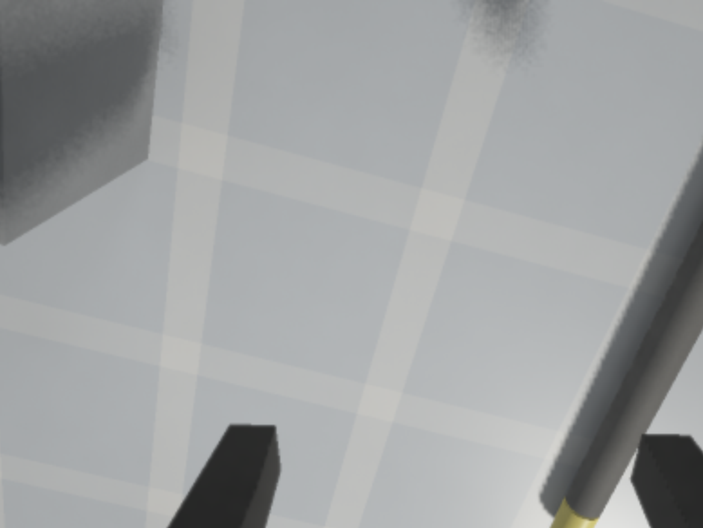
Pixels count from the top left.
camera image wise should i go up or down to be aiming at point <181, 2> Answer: Up.
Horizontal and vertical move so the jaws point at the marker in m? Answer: 0.056 meters right and 0.012 meters up.
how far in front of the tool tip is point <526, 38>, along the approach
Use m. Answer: ~0.057 meters.
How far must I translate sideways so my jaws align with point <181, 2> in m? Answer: 0.058 meters left.
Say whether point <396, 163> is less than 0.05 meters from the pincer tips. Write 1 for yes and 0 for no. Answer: 0
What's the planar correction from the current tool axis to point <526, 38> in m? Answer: 0.014 meters right and 0.064 meters up.
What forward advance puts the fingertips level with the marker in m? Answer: ~0.044 meters.
